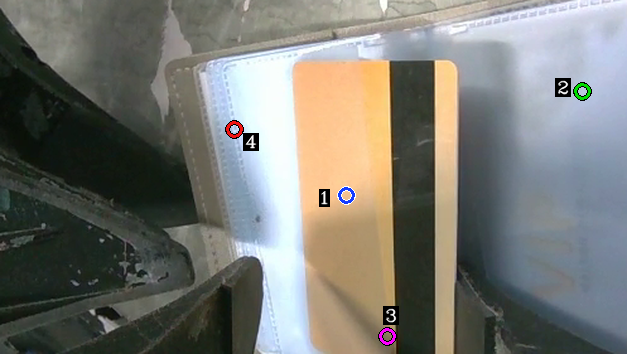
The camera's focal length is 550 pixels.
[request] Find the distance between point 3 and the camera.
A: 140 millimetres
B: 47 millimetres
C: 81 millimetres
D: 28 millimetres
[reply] A
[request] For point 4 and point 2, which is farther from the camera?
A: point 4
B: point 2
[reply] A
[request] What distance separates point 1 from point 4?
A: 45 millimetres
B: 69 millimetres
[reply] A
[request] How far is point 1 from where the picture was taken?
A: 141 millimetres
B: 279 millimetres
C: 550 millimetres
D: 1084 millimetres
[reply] A
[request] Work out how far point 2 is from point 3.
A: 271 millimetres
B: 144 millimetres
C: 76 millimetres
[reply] C
